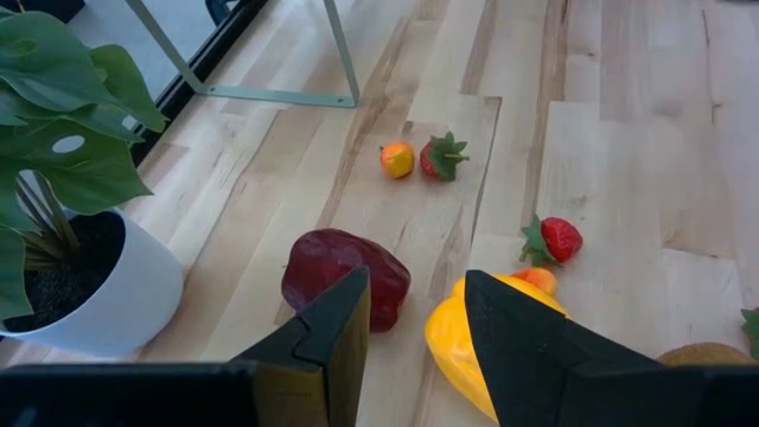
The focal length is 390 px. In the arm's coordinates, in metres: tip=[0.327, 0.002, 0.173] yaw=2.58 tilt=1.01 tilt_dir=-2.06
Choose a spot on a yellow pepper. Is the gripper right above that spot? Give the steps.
Yellow pepper: pixel (446, 331)
Spot straight below the gripper: (430, 406)
Error right in the image: about 0.012 m
Error up in the image: about 0.025 m
Image right, in the arm's axes = (cos(yaw), sin(yaw)) = (cos(2.58), sin(2.58)) = (-0.846, 0.533)
Image up, in the arm's axes = (-sin(yaw), cos(yaw)) = (-0.533, -0.846)
Move = error right * image right + error up * image up = 0.012 * (-0.846, 0.533) + 0.025 * (-0.533, -0.846) = (-0.023, -0.015) m
New position = tip + move = (0.327, 0.002) + (-0.023, -0.015) = (0.304, -0.013) m
Length of the move = sqrt((-0.023)^2 + (-0.015)^2) = 0.027 m
Lined up (within 0.02 m)? 0.027 >= 0.02, so no
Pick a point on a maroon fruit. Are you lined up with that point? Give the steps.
Maroon fruit: pixel (327, 253)
Spot straight below the gripper: (430, 406)
Error right in the image: about -0.058 m
Error up in the image: about 0.078 m
Image right, in the arm's axes = (cos(yaw), sin(yaw)) = (cos(2.58), sin(2.58)) = (-0.846, 0.533)
Image up, in the arm's axes = (-sin(yaw), cos(yaw)) = (-0.533, -0.846)
Move = error right * image right + error up * image up = -0.058 * (-0.846, 0.533) + 0.078 * (-0.533, -0.846) = (0.007, -0.097) m
New position = tip + move = (0.327, 0.002) + (0.007, -0.097) = (0.334, -0.095) m
Length of the move = sqrt(0.007^2 + (-0.097)^2) = 0.097 m
Lined up (within 0.02 m)? 0.097 >= 0.02, so no
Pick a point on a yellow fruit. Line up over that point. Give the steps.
Yellow fruit: pixel (396, 159)
Spot straight below the gripper: (430, 406)
Error right in the image: about -0.014 m
Error up in the image: about 0.185 m
Image right, in the arm's axes = (cos(yaw), sin(yaw)) = (cos(2.58), sin(2.58)) = (-0.846, 0.533)
Image up, in the arm's axes = (-sin(yaw), cos(yaw)) = (-0.533, -0.846)
Move = error right * image right + error up * image up = -0.014 * (-0.846, 0.533) + 0.185 * (-0.533, -0.846) = (-0.087, -0.164) m
New position = tip + move = (0.327, 0.002) + (-0.087, -0.164) = (0.240, -0.162) m
Length of the move = sqrt((-0.087)^2 + (-0.164)^2) = 0.186 m
Already lined up (within 0.02 m)? 0.186 >= 0.02, so no
